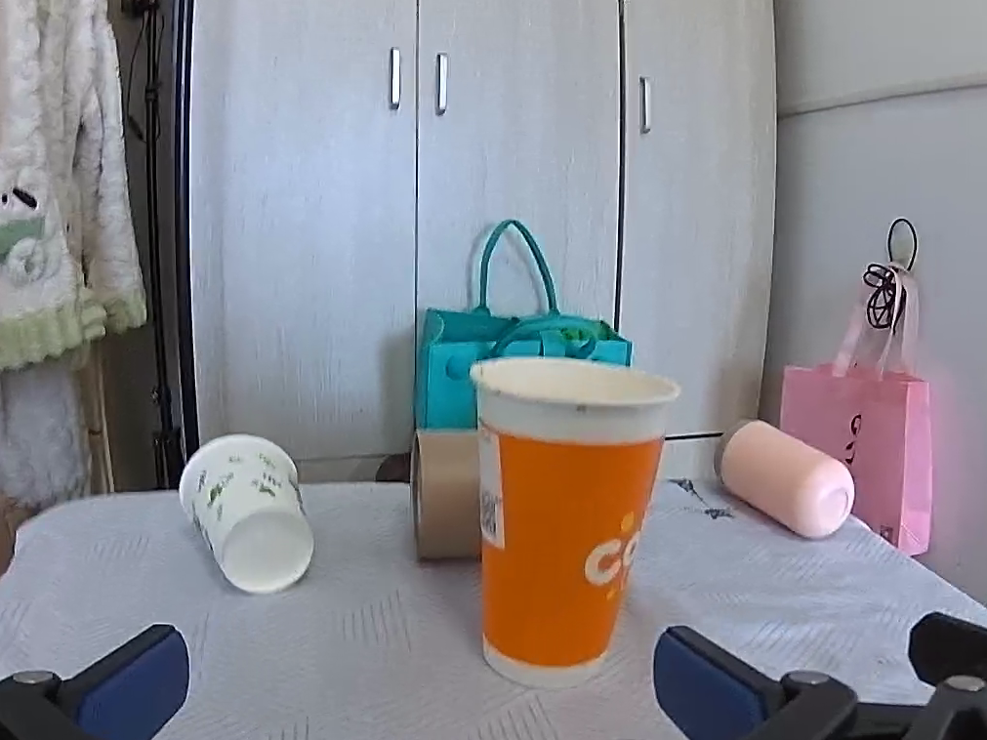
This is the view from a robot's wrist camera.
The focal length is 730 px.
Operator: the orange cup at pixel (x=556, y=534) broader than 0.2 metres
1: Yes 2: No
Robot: 2
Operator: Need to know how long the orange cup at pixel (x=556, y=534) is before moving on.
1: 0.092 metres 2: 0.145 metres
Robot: 2
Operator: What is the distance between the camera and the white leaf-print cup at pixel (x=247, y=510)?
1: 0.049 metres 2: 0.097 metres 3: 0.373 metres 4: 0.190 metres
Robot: 3
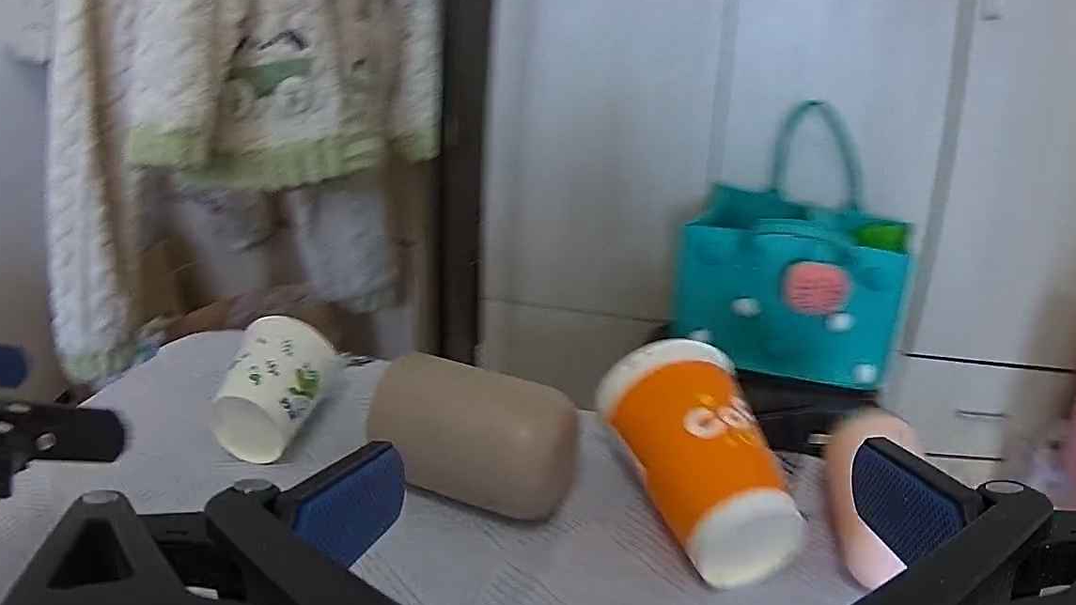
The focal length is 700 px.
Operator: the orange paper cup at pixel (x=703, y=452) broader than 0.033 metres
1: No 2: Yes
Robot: 2
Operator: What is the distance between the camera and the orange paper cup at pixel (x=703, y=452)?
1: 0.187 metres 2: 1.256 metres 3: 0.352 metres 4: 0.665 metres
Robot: 3
